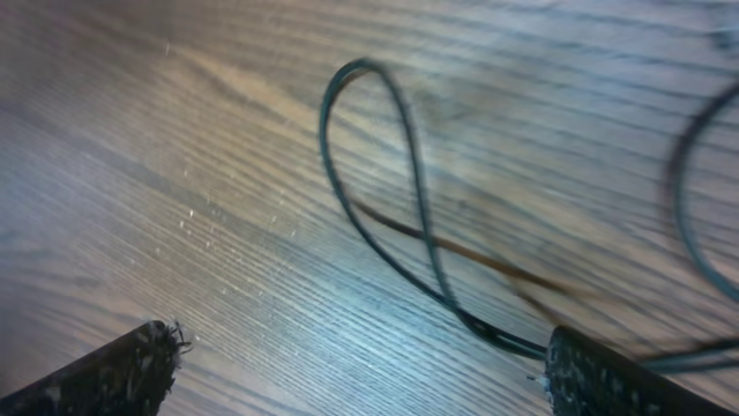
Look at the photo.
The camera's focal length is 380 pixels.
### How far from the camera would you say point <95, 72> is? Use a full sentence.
The camera sees point <95, 72> at a depth of 21.4 centimeters.

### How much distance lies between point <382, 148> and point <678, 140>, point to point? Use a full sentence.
Point <382, 148> and point <678, 140> are 11.2 centimeters apart.

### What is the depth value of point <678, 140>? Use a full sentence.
In this image, the depth of point <678, 140> is roughly 13.5 centimeters.

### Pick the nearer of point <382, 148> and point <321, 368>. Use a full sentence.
When point <382, 148> and point <321, 368> are compared by distance to the camera, the closer is point <382, 148>.

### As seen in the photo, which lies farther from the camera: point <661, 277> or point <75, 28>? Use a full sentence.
Of the pair point <661, 277> and point <75, 28>, the one farther out is point <75, 28>.

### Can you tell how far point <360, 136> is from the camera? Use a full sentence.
From where the picture was taken, point <360, 136> is about 17.2 centimeters away.

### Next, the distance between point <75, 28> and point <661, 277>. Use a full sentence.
Point <75, 28> and point <661, 277> are 31.6 centimeters apart.

